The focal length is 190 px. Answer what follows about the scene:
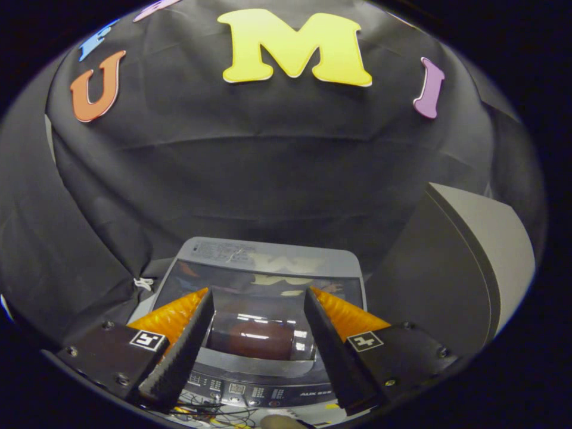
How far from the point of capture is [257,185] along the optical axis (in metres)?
0.565

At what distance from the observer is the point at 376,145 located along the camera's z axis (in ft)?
1.586

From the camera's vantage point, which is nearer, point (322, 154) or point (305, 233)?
point (322, 154)

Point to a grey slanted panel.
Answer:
[466,262]

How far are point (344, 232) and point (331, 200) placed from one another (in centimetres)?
18.7

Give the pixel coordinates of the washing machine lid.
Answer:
(258, 286)

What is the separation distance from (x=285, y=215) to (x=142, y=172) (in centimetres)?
52.1

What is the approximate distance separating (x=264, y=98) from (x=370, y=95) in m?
0.281

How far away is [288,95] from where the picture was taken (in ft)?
1.239

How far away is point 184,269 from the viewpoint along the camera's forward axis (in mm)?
291

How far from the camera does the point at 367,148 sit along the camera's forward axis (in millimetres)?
491

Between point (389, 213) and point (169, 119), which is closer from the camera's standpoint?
point (169, 119)

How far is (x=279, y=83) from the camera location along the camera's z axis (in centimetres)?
35.0

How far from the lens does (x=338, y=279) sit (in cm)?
28.4

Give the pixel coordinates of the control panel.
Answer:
(258, 392)

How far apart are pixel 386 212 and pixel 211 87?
29.04 inches

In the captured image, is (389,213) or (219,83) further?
(389,213)

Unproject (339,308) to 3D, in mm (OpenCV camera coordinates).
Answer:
(39, 73, 114)

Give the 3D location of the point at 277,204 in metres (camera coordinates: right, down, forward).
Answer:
(-0.025, -0.039, 0.618)

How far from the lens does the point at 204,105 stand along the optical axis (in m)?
0.374
